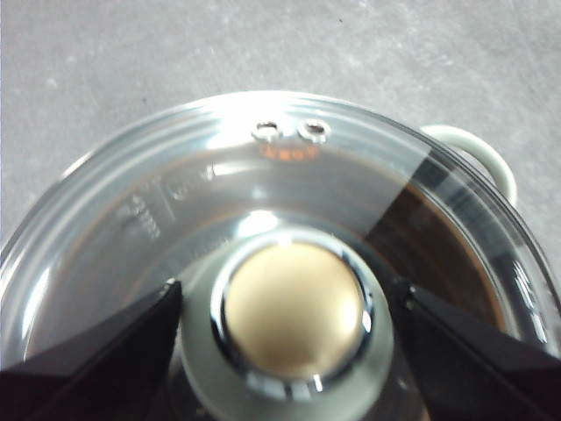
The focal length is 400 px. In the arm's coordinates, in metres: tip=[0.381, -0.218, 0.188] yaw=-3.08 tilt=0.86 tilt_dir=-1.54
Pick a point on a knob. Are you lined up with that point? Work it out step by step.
Knob: at (292, 307)
Where the gripper would land, going straight down: (286, 291)
Offset right in the picture ~ 0.001 m
Offset up in the picture ~ -0.011 m
Picture right, in the arm's axes = (cos(yaw), sin(yaw)) = (cos(-3.08), sin(-3.08)) = (-0.998, -0.062)
Picture up, in the arm's axes = (-sin(yaw), cos(yaw)) = (0.062, -0.998)
Move = offset right * picture right + offset up * picture up = 0.001 * (-0.998, -0.062) + (-0.011) * (0.062, -0.998) = (-0.002, 0.011) m
New position = tip + move = (0.381, -0.218) + (-0.002, 0.011) = (0.379, -0.207) m
Distance to move = sqrt((-0.002)**2 + 0.011**2) = 0.011 m
Lined up (within 0.02 m)? 0.011 < 0.02, so yes
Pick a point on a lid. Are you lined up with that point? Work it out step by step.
Lid: at (219, 174)
Where the gripper would land, going straight down: (286, 291)
Offset right in the picture ~ -0.032 m
Offset up in the picture ~ 0.074 m
Picture right, in the arm's axes = (cos(yaw), sin(yaw)) = (cos(-3.08), sin(-3.08)) = (-0.998, -0.062)
Picture up, in the arm's axes = (-sin(yaw), cos(yaw)) = (0.062, -0.998)
Move = offset right * picture right + offset up * picture up = -0.032 * (-0.998, -0.062) + 0.074 * (0.062, -0.998) = (0.037, -0.072) m
New position = tip + move = (0.381, -0.218) + (0.037, -0.072) = (0.418, -0.290) m
Distance to move = sqrt(0.037**2 + (-0.072)**2) = 0.081 m
Lined up (within 0.02 m)? 0.081 >= 0.02, so no
